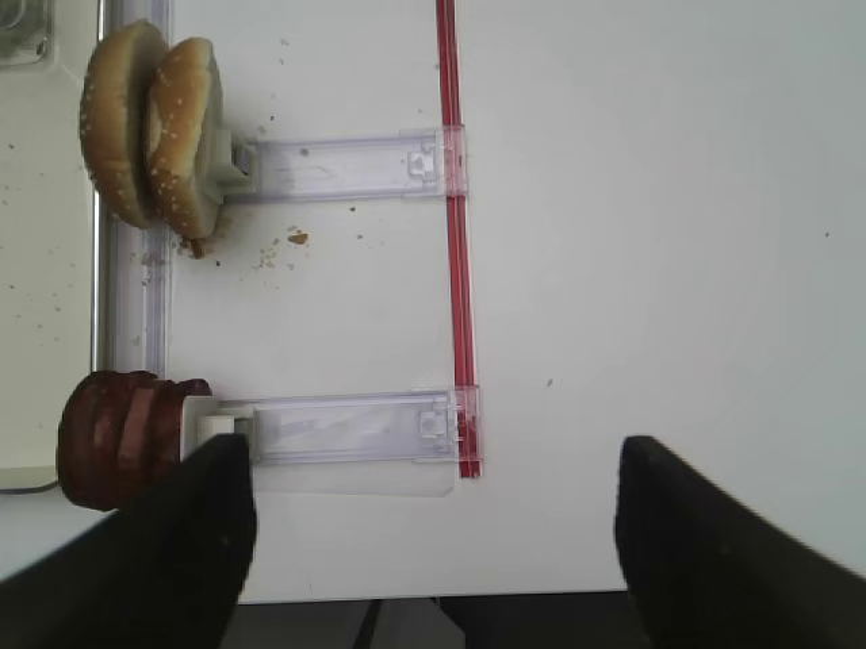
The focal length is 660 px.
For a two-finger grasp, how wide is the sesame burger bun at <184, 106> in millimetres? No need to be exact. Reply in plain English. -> Somewhere near 25 mm.
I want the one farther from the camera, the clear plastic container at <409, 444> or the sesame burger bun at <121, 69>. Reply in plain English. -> My answer is the clear plastic container.
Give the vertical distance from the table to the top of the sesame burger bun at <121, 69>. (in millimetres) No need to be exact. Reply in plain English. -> It reaches 97 mm.
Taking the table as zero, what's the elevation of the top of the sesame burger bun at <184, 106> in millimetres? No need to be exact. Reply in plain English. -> It reaches 85 mm.
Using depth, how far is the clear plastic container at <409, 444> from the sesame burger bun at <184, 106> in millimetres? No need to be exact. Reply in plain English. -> My estimate is 192 mm.
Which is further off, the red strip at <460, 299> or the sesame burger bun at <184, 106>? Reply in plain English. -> Farther: the red strip
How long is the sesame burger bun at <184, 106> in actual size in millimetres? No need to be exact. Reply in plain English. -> Roughly 87 mm at its longest.
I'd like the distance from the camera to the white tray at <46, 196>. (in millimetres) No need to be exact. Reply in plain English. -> About 366 mm from the camera.
